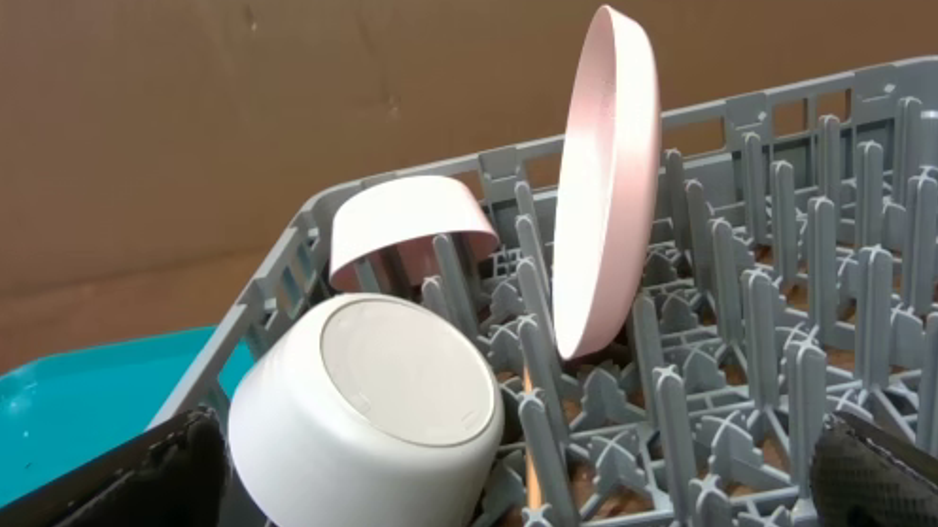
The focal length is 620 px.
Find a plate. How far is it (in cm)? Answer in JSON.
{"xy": [592, 182], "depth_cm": 37.8}
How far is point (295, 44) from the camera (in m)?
0.584
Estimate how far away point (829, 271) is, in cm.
33.7
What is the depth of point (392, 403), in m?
0.241
